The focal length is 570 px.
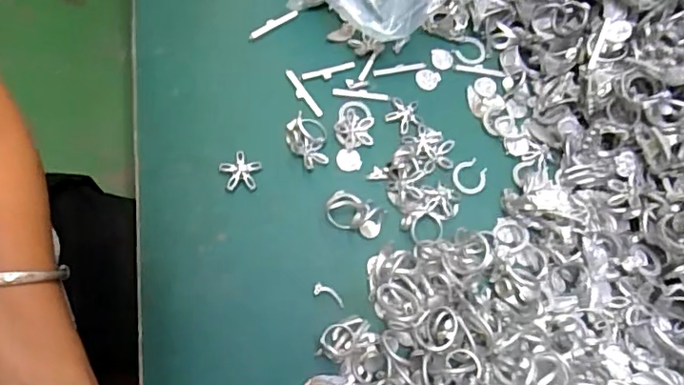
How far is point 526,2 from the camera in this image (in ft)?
1.262

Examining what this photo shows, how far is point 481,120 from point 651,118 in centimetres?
9.6

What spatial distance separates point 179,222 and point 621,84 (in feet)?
0.906

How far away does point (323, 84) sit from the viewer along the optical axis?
37.1 centimetres

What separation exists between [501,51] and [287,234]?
0.199 m

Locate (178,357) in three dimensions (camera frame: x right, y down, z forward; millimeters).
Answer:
(-90, 91, 309)

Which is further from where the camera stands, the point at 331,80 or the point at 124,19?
the point at 124,19

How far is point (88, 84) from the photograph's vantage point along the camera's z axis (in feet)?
3.847

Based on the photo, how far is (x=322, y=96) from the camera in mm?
368

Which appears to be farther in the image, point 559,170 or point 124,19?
point 124,19

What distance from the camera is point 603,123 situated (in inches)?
13.91

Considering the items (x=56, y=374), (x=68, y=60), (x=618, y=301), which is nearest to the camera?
(x=56, y=374)

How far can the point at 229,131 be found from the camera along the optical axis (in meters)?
0.353

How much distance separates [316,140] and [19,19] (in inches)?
42.93

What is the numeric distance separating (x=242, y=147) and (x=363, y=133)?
3.03 inches

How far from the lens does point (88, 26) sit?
1194mm

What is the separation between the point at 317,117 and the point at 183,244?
116mm

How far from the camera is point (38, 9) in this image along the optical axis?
1162mm

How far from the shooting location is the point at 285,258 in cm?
33.3

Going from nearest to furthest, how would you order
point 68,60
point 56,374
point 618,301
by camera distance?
1. point 56,374
2. point 618,301
3. point 68,60

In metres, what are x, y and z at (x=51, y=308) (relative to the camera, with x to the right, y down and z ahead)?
(-0.165, 0.066, 0.313)

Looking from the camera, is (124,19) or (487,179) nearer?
(487,179)

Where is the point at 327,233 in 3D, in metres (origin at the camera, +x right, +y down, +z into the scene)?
(-0.009, 0.025, 0.342)
